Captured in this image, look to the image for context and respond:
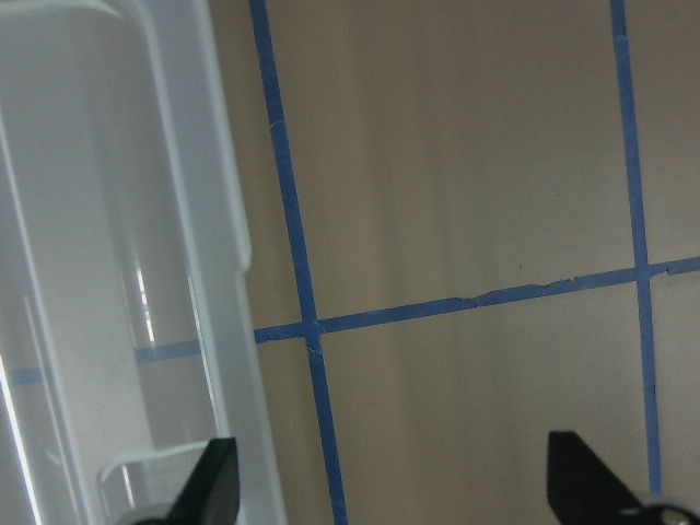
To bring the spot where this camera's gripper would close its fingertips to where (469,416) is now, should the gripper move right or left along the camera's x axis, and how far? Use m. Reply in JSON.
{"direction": "right", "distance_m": 0.072}

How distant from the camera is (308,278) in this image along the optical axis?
341 mm

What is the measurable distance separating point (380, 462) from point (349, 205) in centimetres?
18.3

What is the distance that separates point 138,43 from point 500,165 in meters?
0.244

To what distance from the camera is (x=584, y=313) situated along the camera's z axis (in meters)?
0.364

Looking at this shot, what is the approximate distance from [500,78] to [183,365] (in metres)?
0.285

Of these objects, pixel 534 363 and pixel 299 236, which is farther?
pixel 534 363

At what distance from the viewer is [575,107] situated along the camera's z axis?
34.4 cm

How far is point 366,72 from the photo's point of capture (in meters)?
0.328

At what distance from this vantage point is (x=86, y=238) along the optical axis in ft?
1.061

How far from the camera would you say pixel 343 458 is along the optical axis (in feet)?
1.178

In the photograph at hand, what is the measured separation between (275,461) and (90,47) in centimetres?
29.3

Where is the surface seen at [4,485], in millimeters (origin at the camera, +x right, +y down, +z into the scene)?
(-232, 149, 337)

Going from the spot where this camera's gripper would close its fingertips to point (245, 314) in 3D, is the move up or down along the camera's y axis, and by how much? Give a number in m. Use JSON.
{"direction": "up", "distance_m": 0.023}

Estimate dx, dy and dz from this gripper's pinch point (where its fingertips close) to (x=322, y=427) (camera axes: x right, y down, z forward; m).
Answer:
(-0.033, 0.057, 0.194)

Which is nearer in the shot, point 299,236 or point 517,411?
point 299,236

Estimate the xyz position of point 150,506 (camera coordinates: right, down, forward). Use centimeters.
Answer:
(-13.9, 16.8, 34.9)

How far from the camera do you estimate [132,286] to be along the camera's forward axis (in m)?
0.330

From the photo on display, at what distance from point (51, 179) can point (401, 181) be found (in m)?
0.222

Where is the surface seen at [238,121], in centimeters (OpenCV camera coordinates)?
(-7.2, -9.0, 32.4)

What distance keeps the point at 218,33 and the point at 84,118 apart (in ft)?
0.322

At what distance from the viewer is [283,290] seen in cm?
34.0

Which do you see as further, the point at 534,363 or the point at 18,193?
the point at 534,363

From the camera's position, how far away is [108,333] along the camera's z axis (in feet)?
1.089

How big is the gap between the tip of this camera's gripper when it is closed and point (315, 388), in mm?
196
